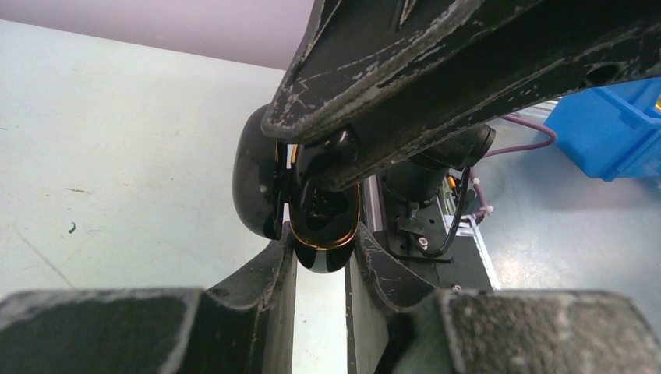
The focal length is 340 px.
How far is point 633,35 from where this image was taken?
70mm

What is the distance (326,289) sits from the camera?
1.009ft

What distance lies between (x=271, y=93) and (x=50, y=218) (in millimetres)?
321

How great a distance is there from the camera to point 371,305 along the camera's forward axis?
74mm

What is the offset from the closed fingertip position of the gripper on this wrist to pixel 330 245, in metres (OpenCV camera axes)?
(0.002, 0.000, -0.047)

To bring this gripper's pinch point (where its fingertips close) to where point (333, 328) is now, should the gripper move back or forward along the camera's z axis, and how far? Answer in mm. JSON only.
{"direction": "forward", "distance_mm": 134}

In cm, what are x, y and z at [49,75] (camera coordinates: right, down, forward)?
(-37.7, -14.9, 44.2)

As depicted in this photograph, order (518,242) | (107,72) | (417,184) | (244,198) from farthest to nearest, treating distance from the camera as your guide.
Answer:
(107,72)
(518,242)
(417,184)
(244,198)

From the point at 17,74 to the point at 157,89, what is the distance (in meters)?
0.167

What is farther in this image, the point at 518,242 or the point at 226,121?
the point at 226,121

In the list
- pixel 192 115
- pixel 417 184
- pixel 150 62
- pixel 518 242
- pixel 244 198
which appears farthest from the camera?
pixel 150 62

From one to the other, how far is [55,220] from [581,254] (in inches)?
22.10

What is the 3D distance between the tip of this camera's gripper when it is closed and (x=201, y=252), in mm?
203

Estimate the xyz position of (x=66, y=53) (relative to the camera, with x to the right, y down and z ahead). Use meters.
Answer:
(-0.389, -0.197, 0.485)

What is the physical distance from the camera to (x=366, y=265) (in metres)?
0.094

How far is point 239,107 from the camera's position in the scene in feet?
1.554

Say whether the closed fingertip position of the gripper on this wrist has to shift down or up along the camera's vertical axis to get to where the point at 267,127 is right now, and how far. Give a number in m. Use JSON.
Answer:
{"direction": "up", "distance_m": 0.032}

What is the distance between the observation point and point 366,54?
7.0 cm

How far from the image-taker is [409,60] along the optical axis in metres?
0.065

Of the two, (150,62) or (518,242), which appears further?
(150,62)

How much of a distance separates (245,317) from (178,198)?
0.329 meters

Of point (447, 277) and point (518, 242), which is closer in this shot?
point (447, 277)

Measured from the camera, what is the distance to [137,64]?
50.2cm

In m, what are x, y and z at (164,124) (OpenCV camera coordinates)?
(-0.213, -0.080, 0.420)

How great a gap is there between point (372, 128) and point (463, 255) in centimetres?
31.9

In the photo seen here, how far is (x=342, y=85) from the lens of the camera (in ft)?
0.230

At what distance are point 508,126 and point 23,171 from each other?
672mm
